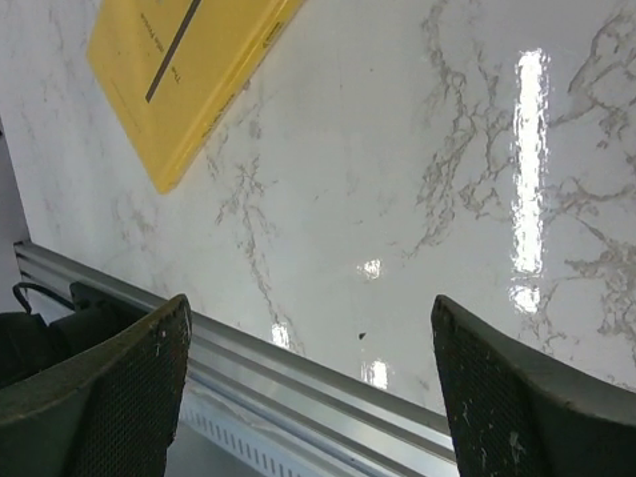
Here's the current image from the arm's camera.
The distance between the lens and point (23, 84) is 60.1 centimeters.
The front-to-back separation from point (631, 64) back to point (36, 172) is 44.8 centimeters.
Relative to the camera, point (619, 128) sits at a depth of 21.0 centimeters.
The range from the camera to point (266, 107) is 34.3 centimeters.
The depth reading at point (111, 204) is 53.4 centimeters.
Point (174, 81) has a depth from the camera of 37.8 centimeters.
